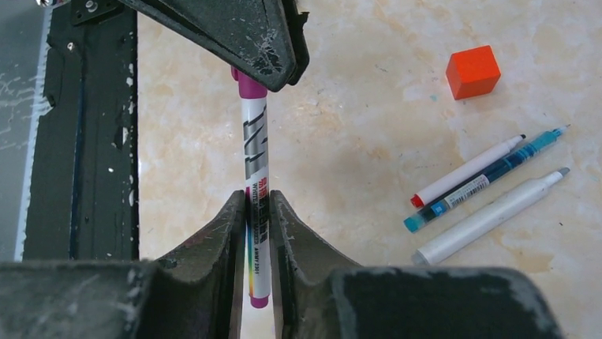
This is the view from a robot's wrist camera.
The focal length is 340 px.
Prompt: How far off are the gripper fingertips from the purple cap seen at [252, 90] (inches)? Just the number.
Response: 2.0

